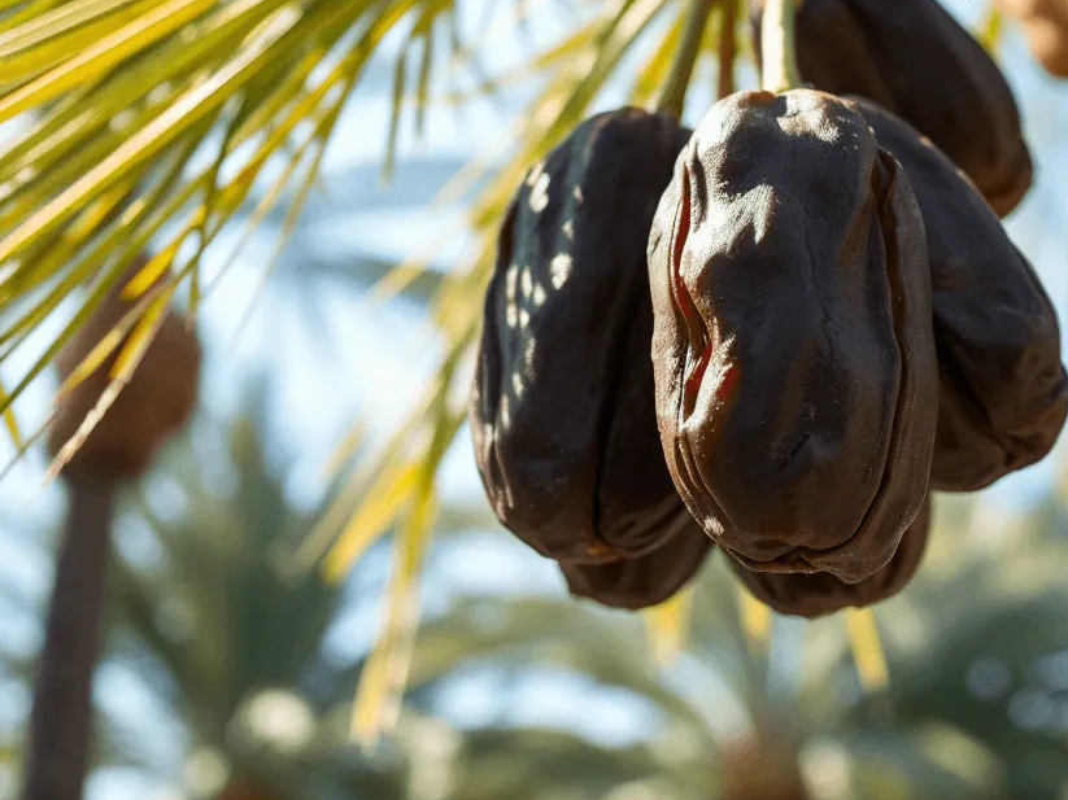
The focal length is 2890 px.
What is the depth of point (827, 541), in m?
0.243
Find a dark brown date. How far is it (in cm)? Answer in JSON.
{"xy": [792, 336], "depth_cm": 24.3}
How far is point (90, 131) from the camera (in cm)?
30.9
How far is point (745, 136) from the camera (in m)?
0.255
